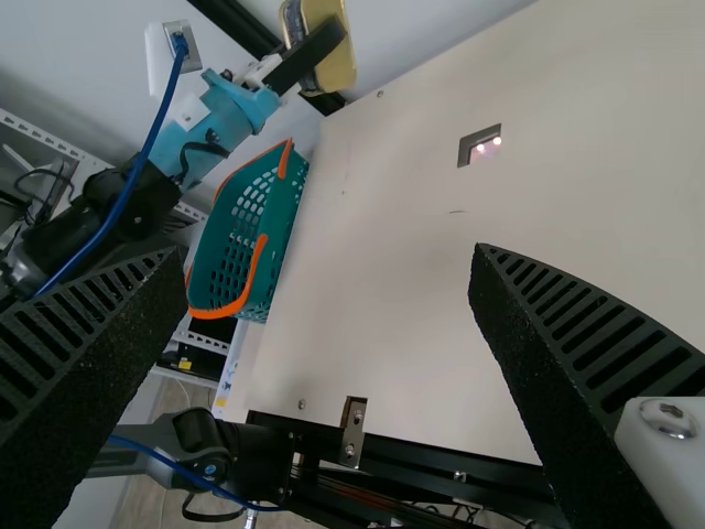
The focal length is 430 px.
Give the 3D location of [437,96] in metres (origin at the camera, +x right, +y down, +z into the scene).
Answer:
(0.133, -0.264, 0.679)

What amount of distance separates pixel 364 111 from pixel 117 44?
54.6 centimetres

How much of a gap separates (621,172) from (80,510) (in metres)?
2.999

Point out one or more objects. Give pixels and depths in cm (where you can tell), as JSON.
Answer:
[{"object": "held can", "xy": [334, 68]}, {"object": "basket", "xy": [284, 222], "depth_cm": 82.4}]

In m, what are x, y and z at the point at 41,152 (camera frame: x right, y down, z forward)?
(-0.843, -0.301, 1.154)

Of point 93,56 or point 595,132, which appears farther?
point 93,56

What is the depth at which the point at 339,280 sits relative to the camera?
2.200 feet

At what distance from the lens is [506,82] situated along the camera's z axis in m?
0.585

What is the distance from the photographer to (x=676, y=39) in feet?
1.437

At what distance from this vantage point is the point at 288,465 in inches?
23.44

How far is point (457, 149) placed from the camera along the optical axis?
0.602 m

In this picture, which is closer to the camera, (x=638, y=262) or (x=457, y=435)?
(x=638, y=262)

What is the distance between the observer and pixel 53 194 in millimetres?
1129

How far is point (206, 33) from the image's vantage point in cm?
82.2

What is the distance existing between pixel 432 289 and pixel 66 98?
1.111m

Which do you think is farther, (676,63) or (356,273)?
(356,273)

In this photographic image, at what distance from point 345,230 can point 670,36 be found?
0.470 metres

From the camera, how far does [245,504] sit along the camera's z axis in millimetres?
549
